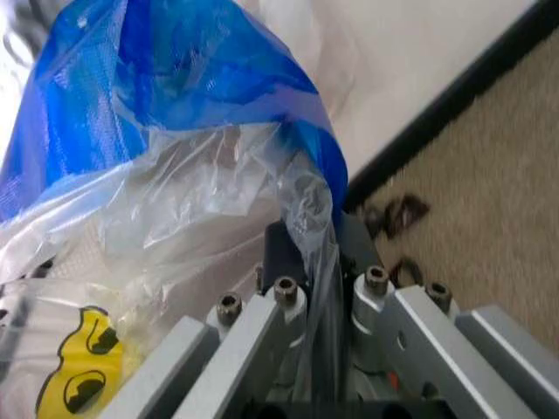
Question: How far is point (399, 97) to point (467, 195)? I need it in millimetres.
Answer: 144 millimetres

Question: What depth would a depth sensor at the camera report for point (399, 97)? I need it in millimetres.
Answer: 418 millimetres

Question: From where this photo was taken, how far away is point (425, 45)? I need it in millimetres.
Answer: 385 millimetres

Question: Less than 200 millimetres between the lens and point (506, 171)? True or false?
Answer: False

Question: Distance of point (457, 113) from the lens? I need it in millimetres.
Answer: 443 millimetres

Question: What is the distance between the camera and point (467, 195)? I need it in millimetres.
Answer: 400 millimetres

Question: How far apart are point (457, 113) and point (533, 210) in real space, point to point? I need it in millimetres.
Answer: 156 millimetres

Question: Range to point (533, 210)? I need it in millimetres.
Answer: 341 millimetres

